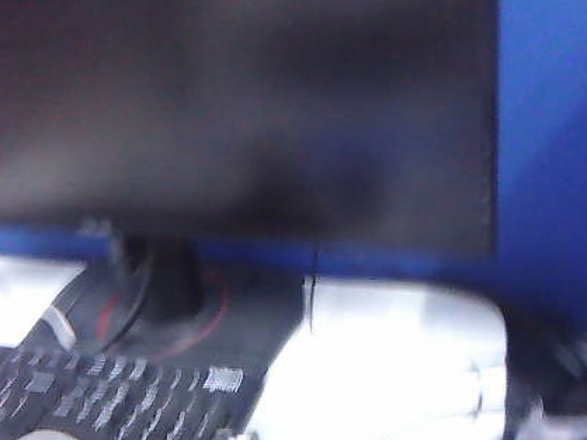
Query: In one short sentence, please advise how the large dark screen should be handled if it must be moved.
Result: Grip it by its frame and stand, and avoid pressing on the display surface.
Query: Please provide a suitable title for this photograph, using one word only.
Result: Workstation
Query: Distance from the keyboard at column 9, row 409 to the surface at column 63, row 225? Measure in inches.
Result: about 5.8 in
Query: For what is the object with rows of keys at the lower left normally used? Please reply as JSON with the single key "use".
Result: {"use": "typing text and commands into a computer"}
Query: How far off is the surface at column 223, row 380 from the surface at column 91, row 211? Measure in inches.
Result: about 6.7 in
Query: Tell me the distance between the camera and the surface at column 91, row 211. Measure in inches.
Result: about 20.3 in
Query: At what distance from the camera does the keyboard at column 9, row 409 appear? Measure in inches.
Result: about 19.9 in
